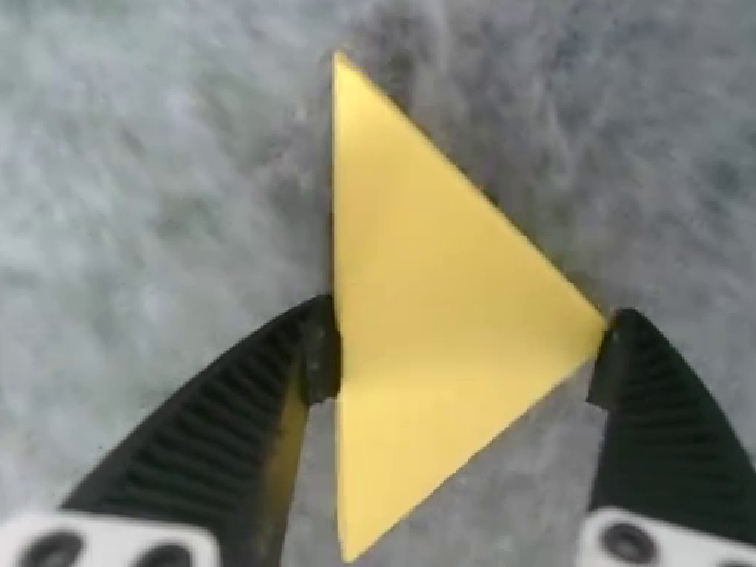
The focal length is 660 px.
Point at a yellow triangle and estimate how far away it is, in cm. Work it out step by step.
Pixel: (462, 327)
Edges: (336, 307), (588, 302)
Span in the image = √((588 - 336)² + (307 - 302)²) = 252 px
Actual span ≈ 4.3 cm
Distance = focal length × actual span / span in the image = 660 × 4.3 / 252 = 11.3 cm
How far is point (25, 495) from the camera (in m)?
0.141
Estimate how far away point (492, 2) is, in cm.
10.2
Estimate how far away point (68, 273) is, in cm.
12.1
